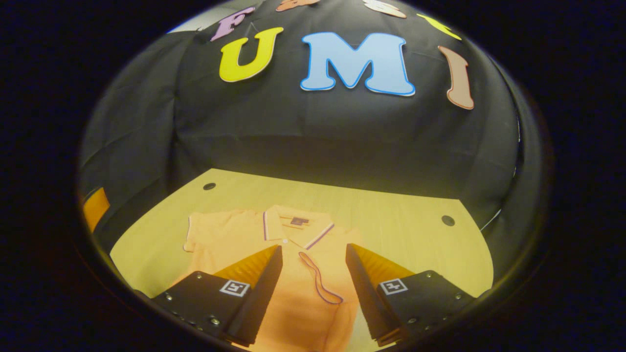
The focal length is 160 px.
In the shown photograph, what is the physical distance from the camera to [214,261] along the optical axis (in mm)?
214

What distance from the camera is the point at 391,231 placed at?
12.81 inches

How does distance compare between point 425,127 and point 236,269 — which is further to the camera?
point 425,127

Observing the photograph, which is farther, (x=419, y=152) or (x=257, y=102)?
(x=257, y=102)

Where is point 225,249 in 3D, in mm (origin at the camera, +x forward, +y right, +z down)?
(258, -184, 163)

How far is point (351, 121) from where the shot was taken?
42.2cm

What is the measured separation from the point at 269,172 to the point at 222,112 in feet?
1.174

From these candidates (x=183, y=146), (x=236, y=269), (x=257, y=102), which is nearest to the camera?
(x=236, y=269)

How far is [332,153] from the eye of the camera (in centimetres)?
48.3

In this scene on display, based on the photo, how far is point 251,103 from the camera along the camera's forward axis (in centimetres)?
46.4

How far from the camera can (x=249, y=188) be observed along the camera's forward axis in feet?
1.589

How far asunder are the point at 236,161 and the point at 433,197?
2.607 ft

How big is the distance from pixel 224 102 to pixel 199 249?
58.8cm

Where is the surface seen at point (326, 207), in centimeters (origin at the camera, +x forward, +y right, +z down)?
(41.8, 3.6, 8.3)

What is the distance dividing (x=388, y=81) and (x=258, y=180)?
56.8cm

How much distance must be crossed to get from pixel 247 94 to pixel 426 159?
0.671 meters

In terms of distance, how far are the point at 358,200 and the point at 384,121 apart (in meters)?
0.278

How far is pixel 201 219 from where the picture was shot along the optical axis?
1.084 ft

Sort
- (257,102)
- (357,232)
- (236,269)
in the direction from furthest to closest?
1. (257,102)
2. (357,232)
3. (236,269)

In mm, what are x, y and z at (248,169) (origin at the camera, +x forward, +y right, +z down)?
(590, -263, -47)

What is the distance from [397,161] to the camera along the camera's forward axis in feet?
1.453

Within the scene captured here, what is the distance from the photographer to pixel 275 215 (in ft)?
1.189

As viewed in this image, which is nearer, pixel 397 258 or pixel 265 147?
pixel 397 258
